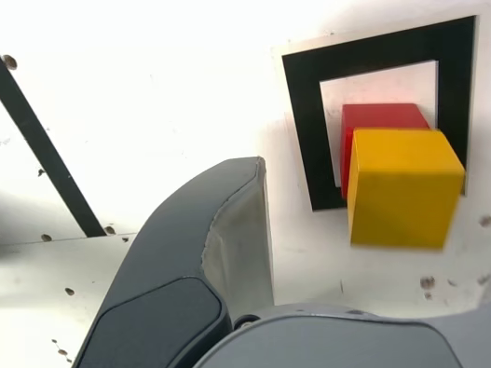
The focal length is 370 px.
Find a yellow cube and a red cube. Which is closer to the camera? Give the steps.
Yellow cube: pixel (402, 188), depth ≈ 14.6 cm
Red cube: pixel (380, 116), depth ≈ 19.0 cm
Depths: 14.6 < 19.0
Answer: yellow cube
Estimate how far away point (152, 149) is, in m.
0.24
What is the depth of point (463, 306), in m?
0.28
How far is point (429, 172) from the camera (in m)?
0.14
